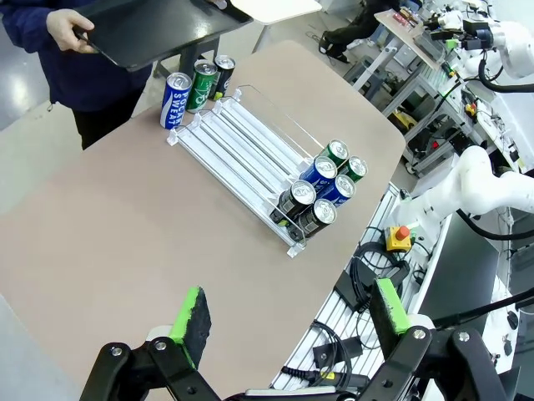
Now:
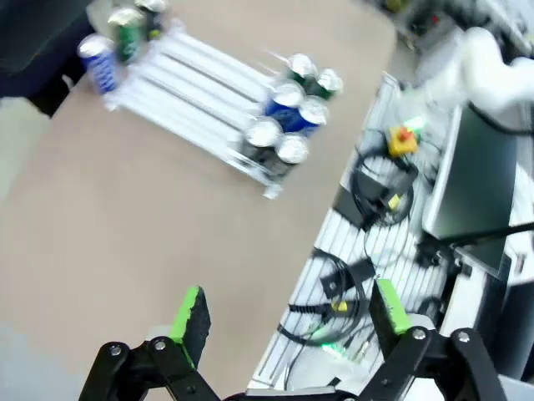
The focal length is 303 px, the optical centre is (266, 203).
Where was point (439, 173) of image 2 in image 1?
[427, 273]
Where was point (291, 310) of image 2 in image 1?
[283, 371]
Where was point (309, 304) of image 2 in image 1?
[300, 369]
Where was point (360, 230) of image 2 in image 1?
[353, 312]
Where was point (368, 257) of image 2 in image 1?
[358, 336]
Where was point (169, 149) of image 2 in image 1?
[213, 192]
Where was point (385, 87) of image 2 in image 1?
[389, 195]
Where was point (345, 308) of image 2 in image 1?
[332, 378]
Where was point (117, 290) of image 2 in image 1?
[132, 300]
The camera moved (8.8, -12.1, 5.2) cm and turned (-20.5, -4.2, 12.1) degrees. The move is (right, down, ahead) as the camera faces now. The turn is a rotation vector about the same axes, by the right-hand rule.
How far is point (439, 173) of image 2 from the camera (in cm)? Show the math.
Match in image 1: (427, 273)
Lens distortion: too large to triangulate
Estimated depth ≈ 83.0 cm
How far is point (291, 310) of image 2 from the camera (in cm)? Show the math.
Match in image 1: (283, 371)
Lens distortion: too large to triangulate
Estimated depth ≈ 68.2 cm
